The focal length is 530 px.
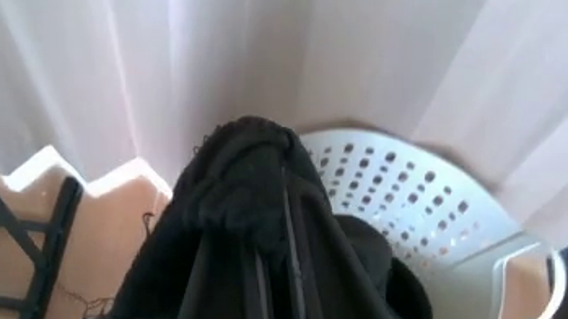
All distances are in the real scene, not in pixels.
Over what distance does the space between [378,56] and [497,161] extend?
303 millimetres

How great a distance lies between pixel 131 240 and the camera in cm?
104.8

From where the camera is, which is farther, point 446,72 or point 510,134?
point 510,134

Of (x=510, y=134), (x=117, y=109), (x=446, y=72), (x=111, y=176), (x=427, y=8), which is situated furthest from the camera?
(x=111, y=176)

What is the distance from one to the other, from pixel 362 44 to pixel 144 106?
0.40 m

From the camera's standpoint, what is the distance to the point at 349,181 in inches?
37.67

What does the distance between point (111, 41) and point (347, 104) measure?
14.59 inches

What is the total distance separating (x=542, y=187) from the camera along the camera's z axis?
0.93 meters

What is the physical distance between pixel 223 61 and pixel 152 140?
11.65 inches

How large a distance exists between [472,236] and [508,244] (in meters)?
0.08

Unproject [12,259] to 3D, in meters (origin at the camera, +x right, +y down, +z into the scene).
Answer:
(-0.539, 0.197, 0.989)

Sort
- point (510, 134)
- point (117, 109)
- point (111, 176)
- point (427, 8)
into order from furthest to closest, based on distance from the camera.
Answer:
point (111, 176) → point (117, 109) → point (510, 134) → point (427, 8)

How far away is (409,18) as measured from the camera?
2.168 ft

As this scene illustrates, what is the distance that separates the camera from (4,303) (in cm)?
92.9

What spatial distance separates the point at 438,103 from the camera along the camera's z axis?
78.6 cm

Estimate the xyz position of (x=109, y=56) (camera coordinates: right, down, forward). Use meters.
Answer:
(-0.274, -0.162, 0.829)

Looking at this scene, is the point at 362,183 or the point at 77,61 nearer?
the point at 77,61

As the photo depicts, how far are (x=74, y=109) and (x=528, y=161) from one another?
731 mm

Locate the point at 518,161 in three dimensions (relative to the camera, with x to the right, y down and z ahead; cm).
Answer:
(36.3, 0.6, 87.6)

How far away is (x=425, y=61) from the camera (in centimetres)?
72.0

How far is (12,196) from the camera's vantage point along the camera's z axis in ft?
3.49

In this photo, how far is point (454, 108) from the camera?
0.79 meters

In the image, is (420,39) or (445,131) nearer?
(420,39)
